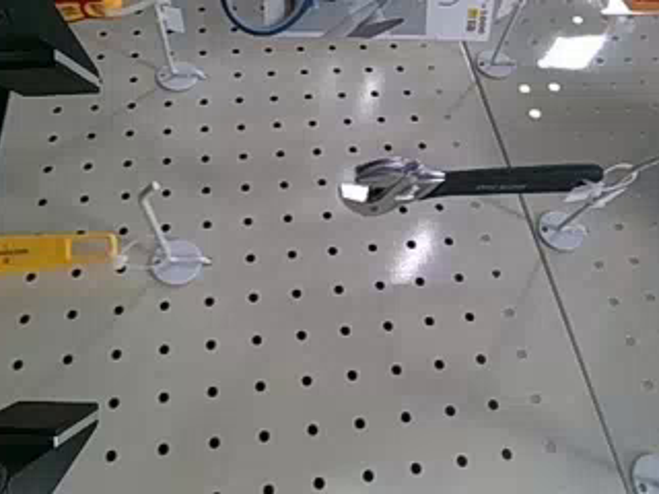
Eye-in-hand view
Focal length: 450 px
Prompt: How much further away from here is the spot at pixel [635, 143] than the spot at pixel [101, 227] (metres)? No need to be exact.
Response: 0.09

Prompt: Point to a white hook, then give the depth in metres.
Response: [565, 227], 0.34 m

